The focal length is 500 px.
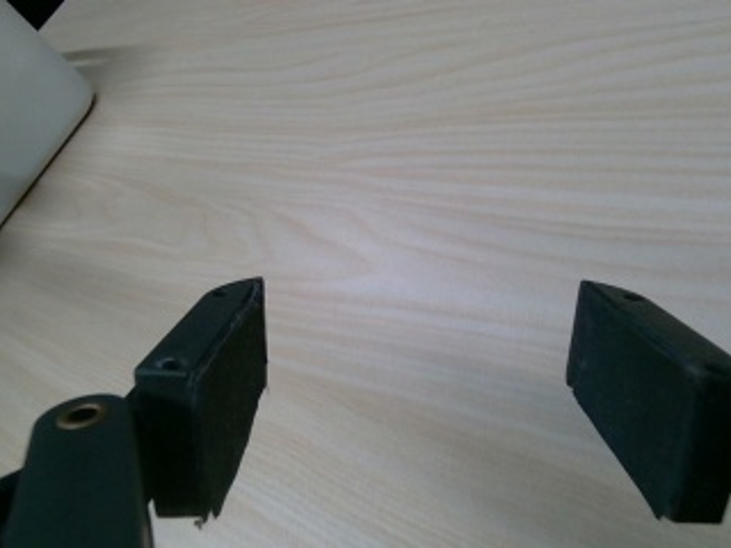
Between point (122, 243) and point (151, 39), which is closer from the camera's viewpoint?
point (122, 243)

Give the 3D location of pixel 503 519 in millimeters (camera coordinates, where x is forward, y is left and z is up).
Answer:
(146, -41, -73)

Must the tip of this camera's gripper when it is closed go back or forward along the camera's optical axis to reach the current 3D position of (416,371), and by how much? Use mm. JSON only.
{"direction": "forward", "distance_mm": 69}

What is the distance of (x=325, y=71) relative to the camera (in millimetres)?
297

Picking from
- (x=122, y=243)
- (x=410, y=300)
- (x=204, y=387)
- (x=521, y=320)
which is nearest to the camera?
(x=204, y=387)

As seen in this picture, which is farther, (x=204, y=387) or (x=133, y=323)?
(x=133, y=323)

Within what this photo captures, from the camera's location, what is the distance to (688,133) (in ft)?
0.589

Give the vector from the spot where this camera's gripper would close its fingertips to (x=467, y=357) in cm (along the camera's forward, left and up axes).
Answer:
(6.3, -2.6, -2.1)

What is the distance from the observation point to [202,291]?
0.251 meters

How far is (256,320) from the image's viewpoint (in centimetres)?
9.3

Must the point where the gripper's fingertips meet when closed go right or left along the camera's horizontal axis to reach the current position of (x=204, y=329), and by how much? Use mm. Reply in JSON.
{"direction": "left", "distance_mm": 35}

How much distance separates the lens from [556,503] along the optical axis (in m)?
0.142

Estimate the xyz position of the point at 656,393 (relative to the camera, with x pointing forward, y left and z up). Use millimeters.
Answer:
(74, -44, -18)

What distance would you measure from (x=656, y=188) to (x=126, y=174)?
0.318m

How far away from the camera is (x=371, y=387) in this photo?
0.609 feet

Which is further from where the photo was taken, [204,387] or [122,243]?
[122,243]

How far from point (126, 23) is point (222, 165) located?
303mm

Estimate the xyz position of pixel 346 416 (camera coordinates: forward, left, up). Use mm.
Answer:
(184, 7, -53)

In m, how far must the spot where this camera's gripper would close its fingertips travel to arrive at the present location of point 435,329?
0.076

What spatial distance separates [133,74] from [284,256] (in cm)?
29.1

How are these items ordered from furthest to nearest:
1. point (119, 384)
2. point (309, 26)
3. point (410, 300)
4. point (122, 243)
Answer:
1. point (309, 26)
2. point (122, 243)
3. point (119, 384)
4. point (410, 300)

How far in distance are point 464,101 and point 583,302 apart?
16.7 centimetres

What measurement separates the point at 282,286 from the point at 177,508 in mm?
161

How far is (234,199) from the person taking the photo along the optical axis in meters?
0.275

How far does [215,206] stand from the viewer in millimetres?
280

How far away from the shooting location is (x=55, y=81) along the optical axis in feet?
1.268
